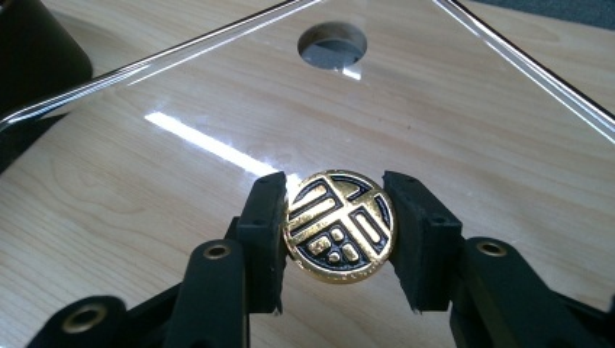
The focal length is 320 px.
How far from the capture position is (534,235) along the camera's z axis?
15.7 cm

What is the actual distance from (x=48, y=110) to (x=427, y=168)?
9.44 inches

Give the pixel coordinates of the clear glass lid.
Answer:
(219,94)

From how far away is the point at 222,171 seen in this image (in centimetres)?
18.6

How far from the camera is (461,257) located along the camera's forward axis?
6.8 cm

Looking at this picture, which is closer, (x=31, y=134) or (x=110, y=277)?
(x=110, y=277)

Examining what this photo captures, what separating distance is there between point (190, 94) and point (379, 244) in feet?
0.59

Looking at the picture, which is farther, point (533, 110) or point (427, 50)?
point (427, 50)

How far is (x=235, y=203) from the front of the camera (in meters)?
0.18

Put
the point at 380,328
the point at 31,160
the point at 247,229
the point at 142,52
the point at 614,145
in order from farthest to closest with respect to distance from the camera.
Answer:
the point at 142,52, the point at 31,160, the point at 614,145, the point at 380,328, the point at 247,229

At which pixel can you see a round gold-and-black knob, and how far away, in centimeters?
(337, 226), 8.7 centimeters

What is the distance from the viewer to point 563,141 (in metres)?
0.18

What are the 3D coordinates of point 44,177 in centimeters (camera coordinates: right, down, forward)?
(-16.1, 0.2, 19.2)

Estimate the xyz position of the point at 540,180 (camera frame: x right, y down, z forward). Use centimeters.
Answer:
(12.7, 0.4, 17.0)

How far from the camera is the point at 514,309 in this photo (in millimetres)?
50

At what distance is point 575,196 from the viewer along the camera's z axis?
0.17 metres

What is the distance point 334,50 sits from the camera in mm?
227

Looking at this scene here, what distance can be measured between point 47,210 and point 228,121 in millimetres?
116
